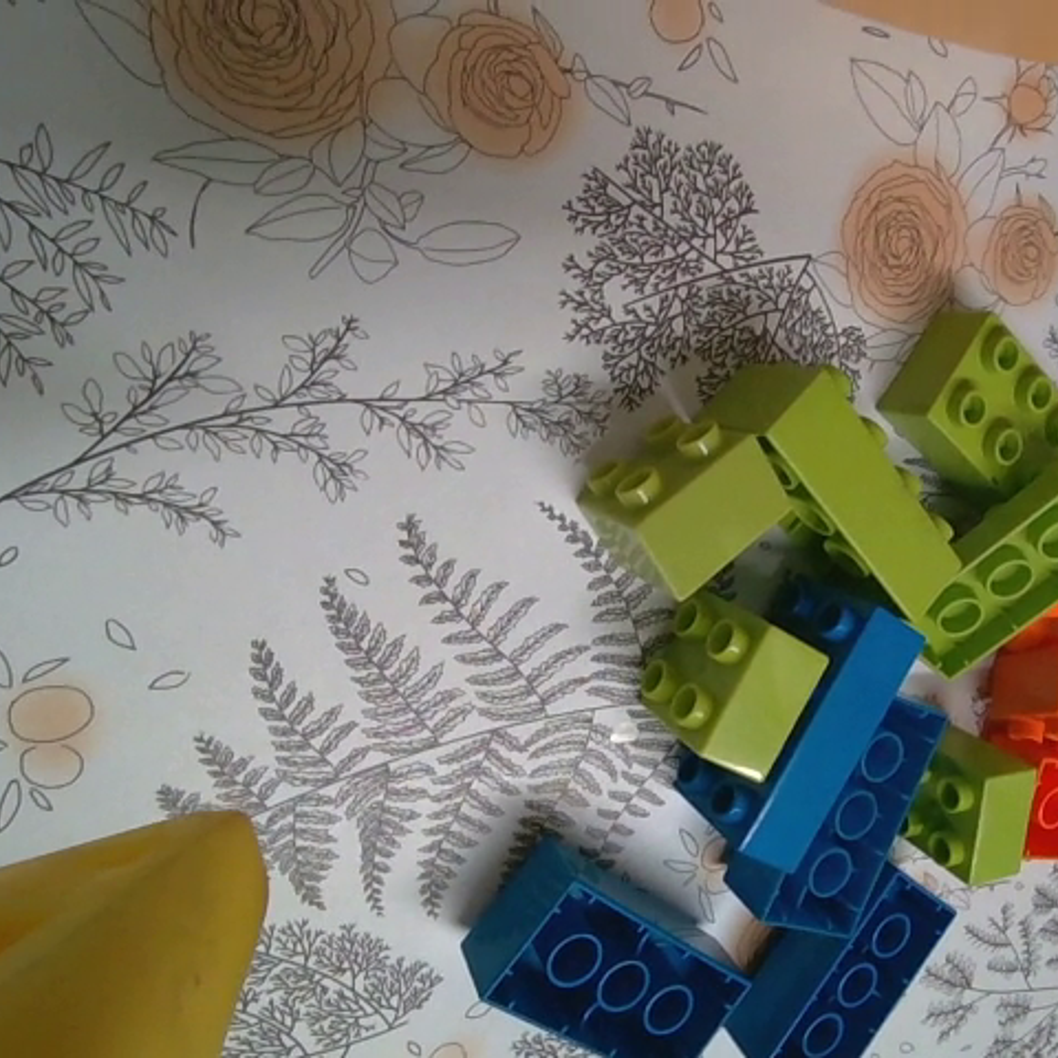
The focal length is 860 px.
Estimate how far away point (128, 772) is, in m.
0.162
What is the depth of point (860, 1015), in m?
0.234
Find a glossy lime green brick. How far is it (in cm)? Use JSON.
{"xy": [730, 684], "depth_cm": 18.3}
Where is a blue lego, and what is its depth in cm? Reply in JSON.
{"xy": [825, 898], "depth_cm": 22.4}
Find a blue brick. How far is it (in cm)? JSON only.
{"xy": [825, 992], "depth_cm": 23.0}
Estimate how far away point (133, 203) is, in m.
0.145
